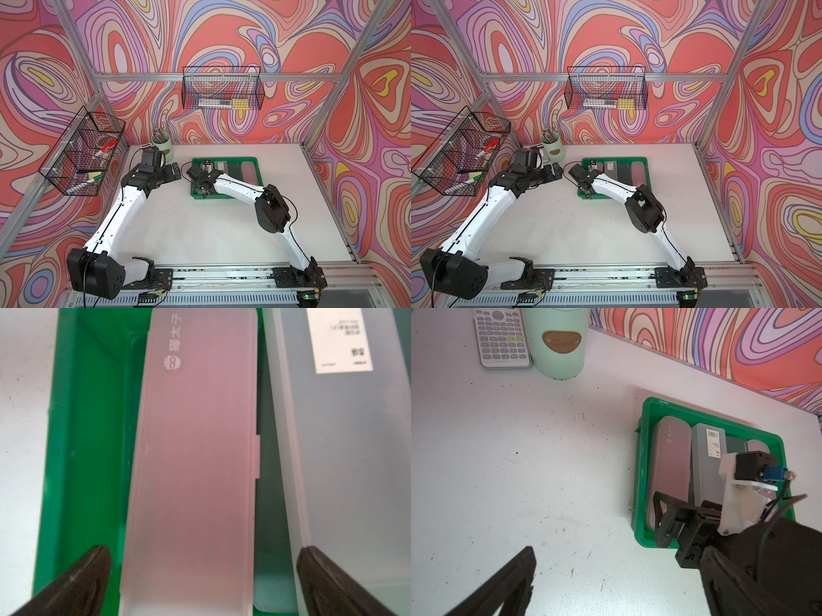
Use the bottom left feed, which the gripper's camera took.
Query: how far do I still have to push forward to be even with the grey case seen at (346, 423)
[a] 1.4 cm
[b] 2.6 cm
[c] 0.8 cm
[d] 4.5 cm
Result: d
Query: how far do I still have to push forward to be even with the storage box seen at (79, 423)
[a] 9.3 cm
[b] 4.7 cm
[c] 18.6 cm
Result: b
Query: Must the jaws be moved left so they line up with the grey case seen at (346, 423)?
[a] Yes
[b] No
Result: b
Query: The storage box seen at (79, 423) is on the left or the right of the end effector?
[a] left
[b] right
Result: a
